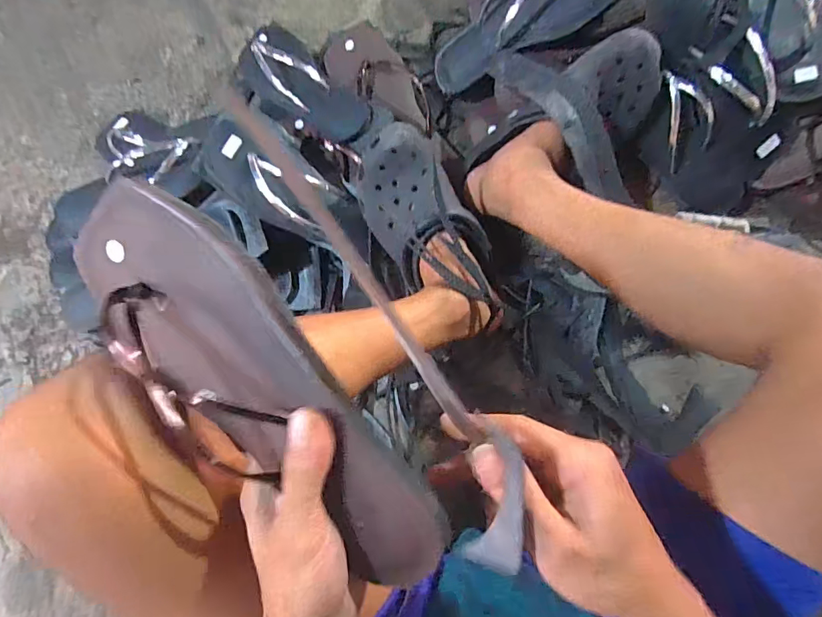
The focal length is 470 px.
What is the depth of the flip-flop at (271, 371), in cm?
24.8
